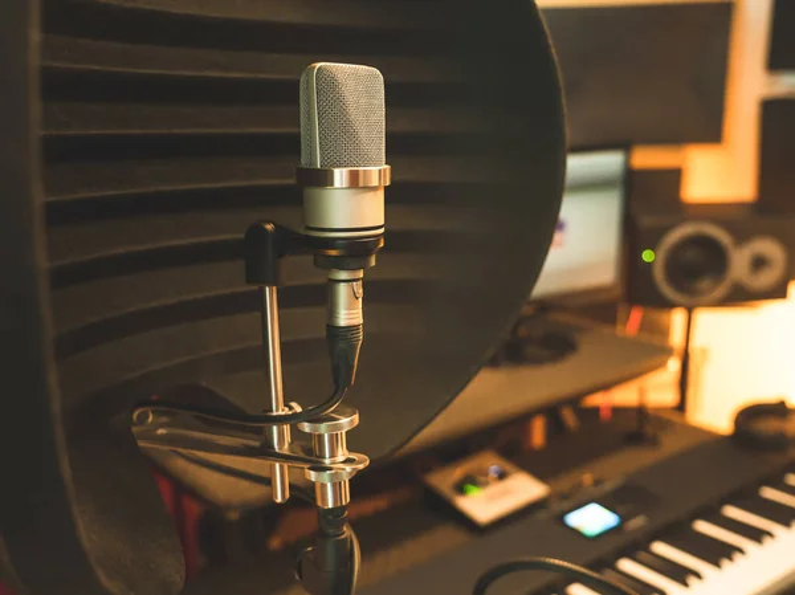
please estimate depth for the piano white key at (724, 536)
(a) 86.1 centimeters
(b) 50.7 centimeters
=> (a)
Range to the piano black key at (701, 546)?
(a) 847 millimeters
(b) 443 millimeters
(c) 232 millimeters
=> (a)
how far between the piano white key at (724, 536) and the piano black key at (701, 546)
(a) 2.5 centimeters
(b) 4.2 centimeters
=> (a)
